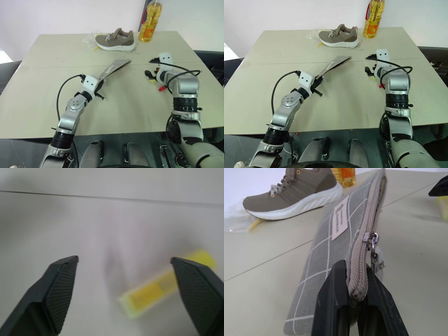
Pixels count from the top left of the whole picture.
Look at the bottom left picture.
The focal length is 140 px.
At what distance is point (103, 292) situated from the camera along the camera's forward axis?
14.1cm

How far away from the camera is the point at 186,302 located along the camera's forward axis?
81 mm

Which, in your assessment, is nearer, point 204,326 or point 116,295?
point 204,326

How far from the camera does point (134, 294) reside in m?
0.142

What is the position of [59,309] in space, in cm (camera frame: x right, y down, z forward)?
(-2.5, 2.8, 6.7)

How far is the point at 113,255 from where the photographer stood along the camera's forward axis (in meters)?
0.162

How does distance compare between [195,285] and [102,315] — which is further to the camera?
[102,315]

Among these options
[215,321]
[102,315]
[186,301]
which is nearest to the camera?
[215,321]

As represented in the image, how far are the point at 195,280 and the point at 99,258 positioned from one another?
0.342ft

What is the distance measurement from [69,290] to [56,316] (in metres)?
0.018

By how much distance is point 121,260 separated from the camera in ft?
0.522

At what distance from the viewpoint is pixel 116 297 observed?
0.460 feet

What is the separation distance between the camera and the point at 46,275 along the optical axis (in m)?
0.067

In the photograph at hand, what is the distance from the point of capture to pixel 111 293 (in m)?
0.141

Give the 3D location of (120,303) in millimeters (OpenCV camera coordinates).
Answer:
(10, 51, 138)

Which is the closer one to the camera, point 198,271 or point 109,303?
point 198,271

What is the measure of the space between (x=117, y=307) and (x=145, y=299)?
0.029 meters

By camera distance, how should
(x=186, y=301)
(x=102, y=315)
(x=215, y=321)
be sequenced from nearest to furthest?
(x=215, y=321) < (x=186, y=301) < (x=102, y=315)

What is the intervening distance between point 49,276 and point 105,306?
8.4 cm

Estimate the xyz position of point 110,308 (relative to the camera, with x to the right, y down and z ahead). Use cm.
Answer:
(0.0, 5.5, 13.4)

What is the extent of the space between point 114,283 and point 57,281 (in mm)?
89

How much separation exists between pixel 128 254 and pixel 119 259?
14mm

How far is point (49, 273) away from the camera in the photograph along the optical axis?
0.225ft
